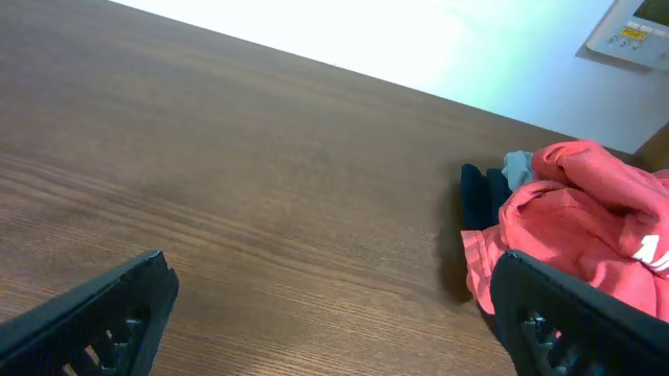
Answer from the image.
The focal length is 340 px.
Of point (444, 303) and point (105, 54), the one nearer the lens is point (444, 303).
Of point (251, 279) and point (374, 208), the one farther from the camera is point (374, 208).
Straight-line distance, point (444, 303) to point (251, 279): 0.164 m.
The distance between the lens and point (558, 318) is 0.070 m.
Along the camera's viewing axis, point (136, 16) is 0.560 m out.
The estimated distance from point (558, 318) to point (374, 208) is 0.287 m.
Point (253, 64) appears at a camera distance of 0.529 m.
